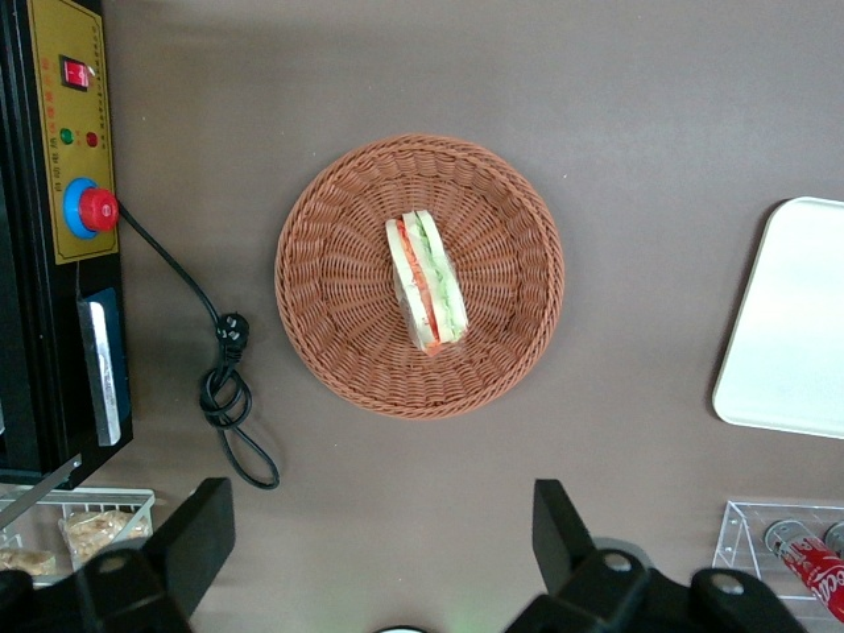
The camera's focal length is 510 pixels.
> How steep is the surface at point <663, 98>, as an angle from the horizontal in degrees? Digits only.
0
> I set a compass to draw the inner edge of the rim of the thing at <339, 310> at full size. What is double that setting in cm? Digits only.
27.4
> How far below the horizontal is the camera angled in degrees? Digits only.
76
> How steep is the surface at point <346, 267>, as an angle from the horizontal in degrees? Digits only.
4
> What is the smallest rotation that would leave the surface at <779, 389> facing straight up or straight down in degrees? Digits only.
0
